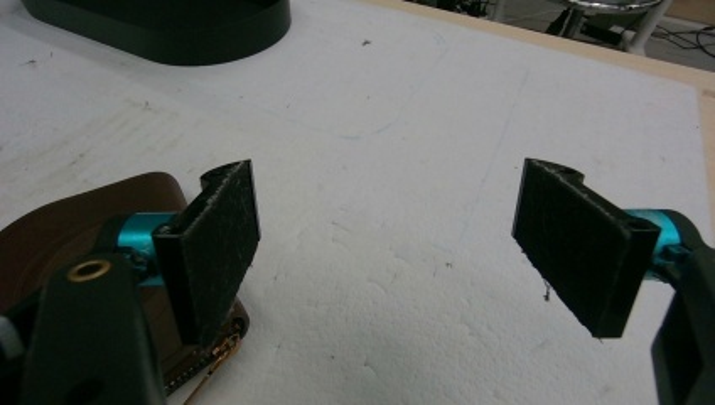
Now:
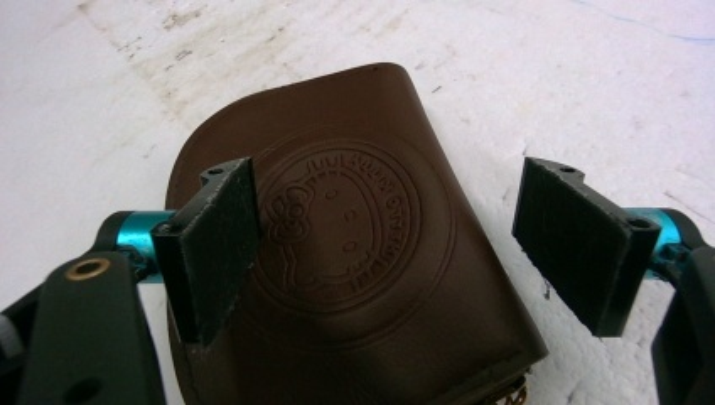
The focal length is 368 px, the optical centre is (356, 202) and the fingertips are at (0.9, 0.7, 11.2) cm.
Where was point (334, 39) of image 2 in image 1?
[127, 158]
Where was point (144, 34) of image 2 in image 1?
out of view
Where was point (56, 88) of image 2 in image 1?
out of view
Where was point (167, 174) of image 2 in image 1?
out of view
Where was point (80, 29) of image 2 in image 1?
out of view
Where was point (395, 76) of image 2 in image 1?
[162, 180]
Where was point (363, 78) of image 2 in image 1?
[136, 184]
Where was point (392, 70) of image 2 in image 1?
[159, 176]
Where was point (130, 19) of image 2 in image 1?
out of view
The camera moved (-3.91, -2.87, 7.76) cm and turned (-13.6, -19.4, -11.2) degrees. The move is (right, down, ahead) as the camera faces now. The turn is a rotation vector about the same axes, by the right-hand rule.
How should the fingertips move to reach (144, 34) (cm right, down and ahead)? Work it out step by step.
In image 1: out of view, so can't triangulate
Estimated depth ~ 19.7 cm
Right of the camera ~ -11.5 cm
Down from the camera ~ -9.1 cm
Offset = (right, down, depth) - fingertips = (-11.5, -9.1, 19.7) - (0.9, 0.7, 11.2) = (-12.4, -9.8, 8.5) cm
Would closing now pinch that exact spot? no
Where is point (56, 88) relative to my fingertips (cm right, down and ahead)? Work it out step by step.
In image 1: out of view, so can't triangulate
Estimated depth ~ 18.7 cm
Right of the camera ~ -15.4 cm
Down from the camera ~ -5.8 cm
Offset = (right, down, depth) - fingertips = (-15.4, -5.8, 18.7) - (0.9, 0.7, 11.2) = (-16.3, -6.5, 7.5) cm
Would closing now pinch that exact spot? no
